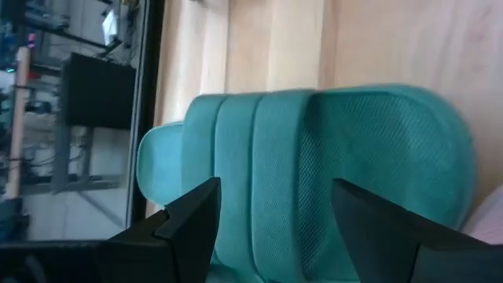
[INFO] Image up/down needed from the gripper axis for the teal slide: Up.
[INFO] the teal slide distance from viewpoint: 11.0 cm.
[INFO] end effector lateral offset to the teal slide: 4.5 cm right.
